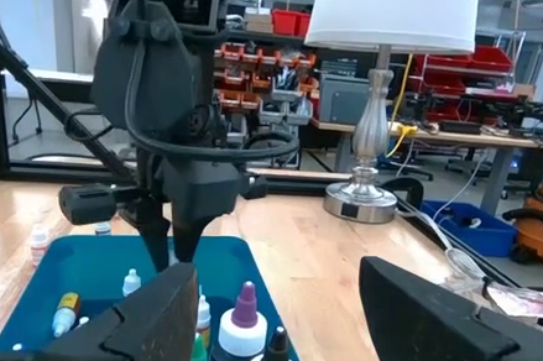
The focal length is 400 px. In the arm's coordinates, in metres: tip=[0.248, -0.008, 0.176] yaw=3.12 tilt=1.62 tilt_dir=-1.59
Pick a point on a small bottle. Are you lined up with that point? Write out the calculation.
Small bottle: pixel (64, 317)
Going straight down, the gripper lands: below the picture
Gap right in the picture ≈ -0.152 m
Gap up in the picture ≈ 0.203 m
Picture right, in the arm's axes = (cos(yaw), sin(yaw)) = (cos(3.12), sin(3.12)) = (-1.000, 0.022)
Picture up, in the arm's axes = (-sin(yaw), cos(yaw)) = (-0.022, -1.000)
Move = gap right × picture right + gap up × picture up = -0.152 × (-1.000, 0.022) + 0.203 × (-0.022, -1.000) = (0.148, -0.206) m
New position = tip + move = (0.248, -0.008) + (0.148, -0.206) = (0.396, -0.214) m
Length of the move = √(0.148² + (-0.206)²) = 0.254 m
Lined up (within 0.02 m)? 0.254 ≥ 0.02, so no
